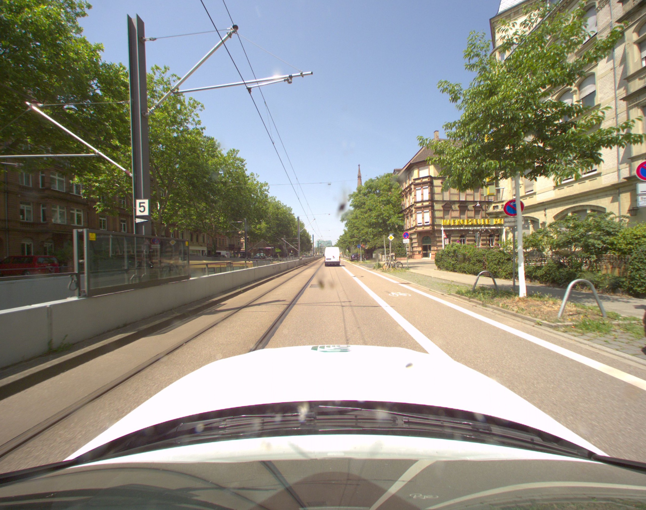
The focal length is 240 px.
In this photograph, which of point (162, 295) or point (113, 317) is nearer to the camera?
point (113, 317)

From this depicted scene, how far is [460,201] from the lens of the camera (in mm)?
38571

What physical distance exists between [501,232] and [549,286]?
13.4m

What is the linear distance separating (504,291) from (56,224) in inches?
1628

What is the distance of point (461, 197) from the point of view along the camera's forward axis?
1530 inches

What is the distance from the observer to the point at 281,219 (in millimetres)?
78655

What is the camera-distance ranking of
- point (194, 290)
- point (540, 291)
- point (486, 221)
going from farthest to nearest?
point (486, 221), point (540, 291), point (194, 290)

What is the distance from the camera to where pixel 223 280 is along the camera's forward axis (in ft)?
31.7

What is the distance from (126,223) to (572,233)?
166 feet

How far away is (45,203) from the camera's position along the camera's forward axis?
87.6 feet

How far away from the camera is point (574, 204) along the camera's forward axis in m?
14.1

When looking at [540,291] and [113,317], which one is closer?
[113,317]

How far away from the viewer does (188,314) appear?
20.6 ft

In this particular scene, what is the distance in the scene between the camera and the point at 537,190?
16.5m

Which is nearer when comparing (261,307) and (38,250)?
(261,307)

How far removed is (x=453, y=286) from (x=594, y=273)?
4.24 metres

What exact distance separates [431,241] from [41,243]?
162 feet

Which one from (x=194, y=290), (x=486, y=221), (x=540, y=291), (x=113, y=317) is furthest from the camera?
(x=486, y=221)

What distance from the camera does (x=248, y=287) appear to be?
432 inches

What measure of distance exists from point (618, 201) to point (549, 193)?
4017 millimetres

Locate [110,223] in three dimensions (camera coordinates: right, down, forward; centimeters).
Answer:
(-3206, -431, 3566)

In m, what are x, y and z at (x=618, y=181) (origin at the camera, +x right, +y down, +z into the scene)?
(14.37, -3.54, 11.95)

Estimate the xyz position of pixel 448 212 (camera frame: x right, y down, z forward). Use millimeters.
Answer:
(19268, -6414, 38365)
